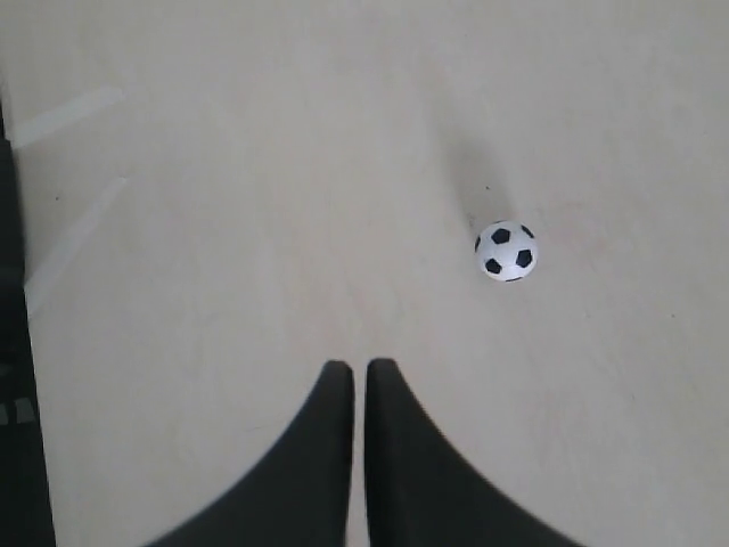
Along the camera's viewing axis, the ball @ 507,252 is 0.311 m out.
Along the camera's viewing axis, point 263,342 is 0.362 m out.
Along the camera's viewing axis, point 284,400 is 0.349 m out.
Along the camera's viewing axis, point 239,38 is 0.435 m out.
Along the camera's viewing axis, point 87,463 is 0.366 m out.
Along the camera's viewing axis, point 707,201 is 0.330 m out.
